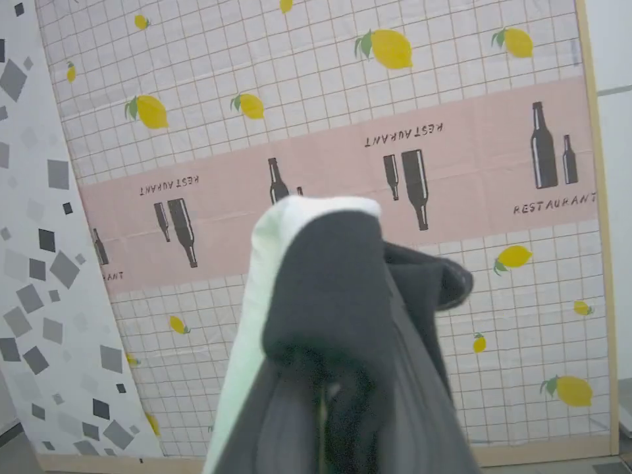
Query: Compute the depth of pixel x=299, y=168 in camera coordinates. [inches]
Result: Approximately 29 in
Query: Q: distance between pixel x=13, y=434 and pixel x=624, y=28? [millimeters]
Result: Approximately 2486 mm
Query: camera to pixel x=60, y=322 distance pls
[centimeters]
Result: Approximately 95 cm
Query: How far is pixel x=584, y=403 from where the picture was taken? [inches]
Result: Approximately 28 in
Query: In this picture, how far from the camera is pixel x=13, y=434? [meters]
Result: Approximately 1.36 m
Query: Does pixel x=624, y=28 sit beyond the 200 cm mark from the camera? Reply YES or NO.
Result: NO
